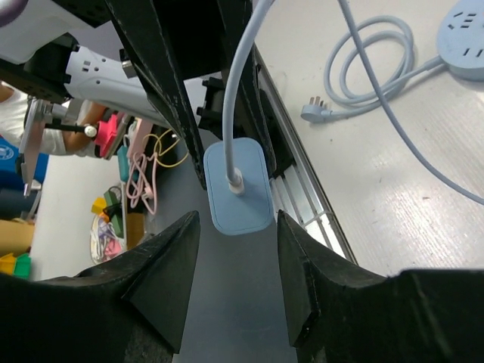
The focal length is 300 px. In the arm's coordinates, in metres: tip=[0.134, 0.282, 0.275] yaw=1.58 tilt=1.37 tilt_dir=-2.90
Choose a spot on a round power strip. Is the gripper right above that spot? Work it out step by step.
Round power strip: at (461, 32)
Going straight down, the gripper lands at: (439, 261)
Error right in the image ~ 0.083 m
Error up in the image ~ 0.229 m
Image right, in the arm's axes = (cos(yaw), sin(yaw)) = (cos(1.58), sin(1.58)) = (-0.009, 1.000)
Image up, in the arm's axes = (-sin(yaw), cos(yaw)) = (-1.000, -0.009)
Move = error right * image right + error up * image up = 0.083 * (-0.009, 1.000) + 0.229 * (-1.000, -0.009) = (-0.230, 0.081) m
Goal = tip + move = (0.134, 0.282) + (-0.230, 0.081) = (-0.096, 0.363) m
Distance to move = sqrt((-0.230)**2 + 0.081**2) = 0.244 m
Lined up (within 0.02 m)? 0.244 >= 0.02, so no
